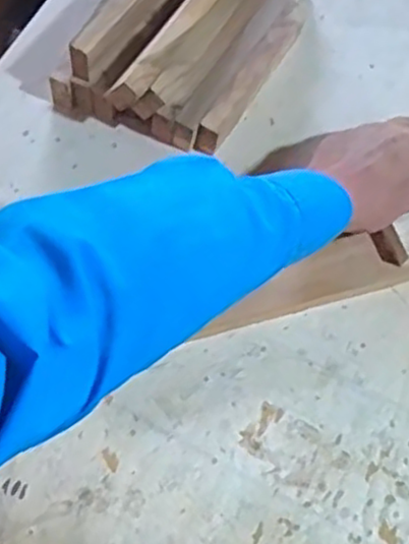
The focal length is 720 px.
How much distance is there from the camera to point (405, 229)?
23.78 inches

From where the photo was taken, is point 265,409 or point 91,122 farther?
point 91,122

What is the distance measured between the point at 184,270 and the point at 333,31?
0.43 meters

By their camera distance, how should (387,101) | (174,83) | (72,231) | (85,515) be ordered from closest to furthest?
1. (72,231)
2. (85,515)
3. (174,83)
4. (387,101)

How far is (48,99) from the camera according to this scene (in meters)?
0.68

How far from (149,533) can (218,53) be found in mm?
412

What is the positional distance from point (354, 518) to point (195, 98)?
14.42 inches

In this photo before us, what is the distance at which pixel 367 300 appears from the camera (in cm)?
62.2

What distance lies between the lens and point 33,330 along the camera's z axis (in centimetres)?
29.5

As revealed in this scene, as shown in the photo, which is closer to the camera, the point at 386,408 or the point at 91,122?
the point at 386,408

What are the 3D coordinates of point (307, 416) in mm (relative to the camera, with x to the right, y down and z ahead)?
(80, 112, 581)

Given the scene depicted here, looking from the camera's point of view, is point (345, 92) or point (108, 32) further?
point (345, 92)

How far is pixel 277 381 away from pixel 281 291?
0.07m

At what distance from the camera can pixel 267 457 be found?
56.7 cm

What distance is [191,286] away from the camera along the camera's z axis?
40.8cm

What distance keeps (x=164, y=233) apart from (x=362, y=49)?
42.6cm

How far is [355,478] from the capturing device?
1.858ft

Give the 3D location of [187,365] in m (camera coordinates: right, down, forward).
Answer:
(-0.014, 0.075, 0.586)

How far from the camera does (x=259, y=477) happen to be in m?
0.56

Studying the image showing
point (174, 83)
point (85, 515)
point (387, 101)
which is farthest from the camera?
point (387, 101)

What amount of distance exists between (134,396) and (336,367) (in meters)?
0.16

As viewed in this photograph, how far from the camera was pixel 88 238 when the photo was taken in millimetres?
349

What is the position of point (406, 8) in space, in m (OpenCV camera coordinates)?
(0.204, -0.269, 0.740)
